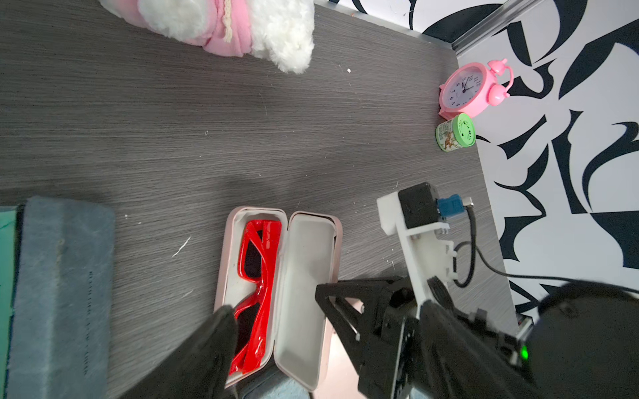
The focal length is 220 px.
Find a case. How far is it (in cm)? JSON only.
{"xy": [298, 261], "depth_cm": 24.7}
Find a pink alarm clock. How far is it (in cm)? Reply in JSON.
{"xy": [471, 89], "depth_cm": 47.2}
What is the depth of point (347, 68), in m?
0.40
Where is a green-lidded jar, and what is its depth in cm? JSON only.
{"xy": [456, 130], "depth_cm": 46.8}
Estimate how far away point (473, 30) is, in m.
0.61
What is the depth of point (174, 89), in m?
0.25
